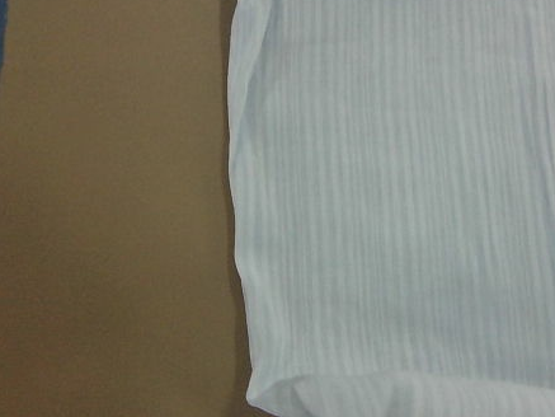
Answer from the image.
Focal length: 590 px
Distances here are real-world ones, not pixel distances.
The distance of pixel [262, 163] from pixel [273, 3] is about 7.8 centimeters.
Seen from the camera, pixel [550, 416] lies at a depth of 20.2 centimeters.
The camera depth at pixel [240, 247] is 26.1 centimeters.
Pixel [140, 355] sits 25.5 centimeters from the camera.
From where the picture was taken, pixel [262, 163] is about 26.6 centimeters away.
